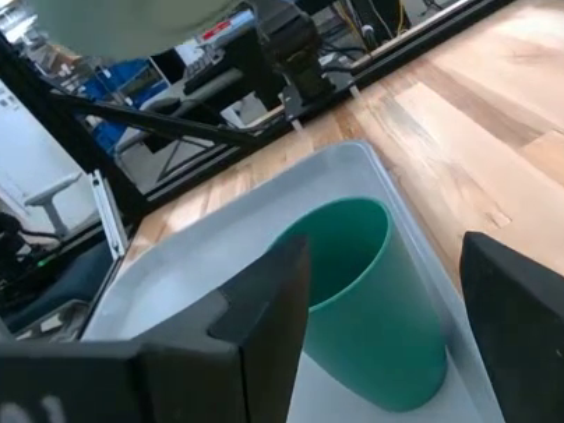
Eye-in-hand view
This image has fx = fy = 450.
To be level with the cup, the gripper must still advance 7.7 centimetres.
